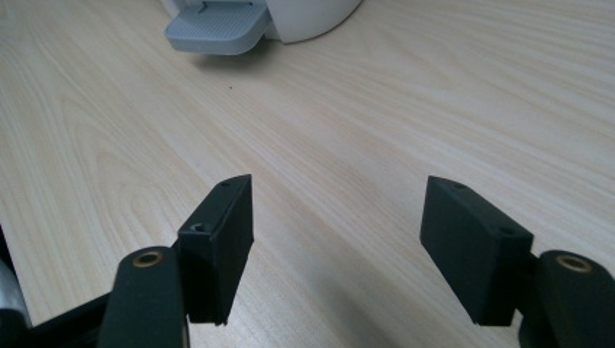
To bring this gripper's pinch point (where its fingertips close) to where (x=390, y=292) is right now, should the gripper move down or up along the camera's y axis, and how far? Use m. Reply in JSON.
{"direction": "down", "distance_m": 0.041}

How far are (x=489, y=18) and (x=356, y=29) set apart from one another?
8.2cm

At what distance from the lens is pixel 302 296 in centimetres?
13.2

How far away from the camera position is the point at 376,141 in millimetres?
165

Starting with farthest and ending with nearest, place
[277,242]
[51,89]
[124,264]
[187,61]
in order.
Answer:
[51,89] > [187,61] > [277,242] > [124,264]

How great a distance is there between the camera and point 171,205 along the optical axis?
6.73 inches

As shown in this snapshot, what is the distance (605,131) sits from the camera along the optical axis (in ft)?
0.463

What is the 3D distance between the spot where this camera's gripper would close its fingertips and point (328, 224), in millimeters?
38

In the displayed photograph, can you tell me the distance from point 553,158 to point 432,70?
3.03 inches

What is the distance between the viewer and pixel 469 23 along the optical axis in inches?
7.62

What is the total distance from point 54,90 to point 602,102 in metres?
0.363

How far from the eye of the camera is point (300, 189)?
0.159 m

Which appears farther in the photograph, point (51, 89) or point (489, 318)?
point (51, 89)

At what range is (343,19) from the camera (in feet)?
0.703

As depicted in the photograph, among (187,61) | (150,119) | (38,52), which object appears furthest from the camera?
(38,52)

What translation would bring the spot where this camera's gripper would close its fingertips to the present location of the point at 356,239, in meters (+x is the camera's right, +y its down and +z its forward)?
(0.013, 0.023, 0.028)

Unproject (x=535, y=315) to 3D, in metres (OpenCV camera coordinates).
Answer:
(0.045, 0.028, 0.062)

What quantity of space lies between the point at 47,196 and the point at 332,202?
0.180 meters

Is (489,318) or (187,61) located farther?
(187,61)

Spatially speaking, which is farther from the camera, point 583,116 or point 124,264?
point 583,116

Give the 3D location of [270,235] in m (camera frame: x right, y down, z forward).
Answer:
(-0.017, 0.029, 0.150)

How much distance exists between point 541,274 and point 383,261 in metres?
0.074

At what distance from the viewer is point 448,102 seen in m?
0.168

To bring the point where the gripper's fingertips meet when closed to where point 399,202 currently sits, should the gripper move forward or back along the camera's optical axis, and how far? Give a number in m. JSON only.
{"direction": "forward", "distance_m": 0.033}

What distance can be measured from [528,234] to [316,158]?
11.1cm

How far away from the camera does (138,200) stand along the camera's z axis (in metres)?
0.178

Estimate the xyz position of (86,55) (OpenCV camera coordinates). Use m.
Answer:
(-0.191, -0.102, 0.271)
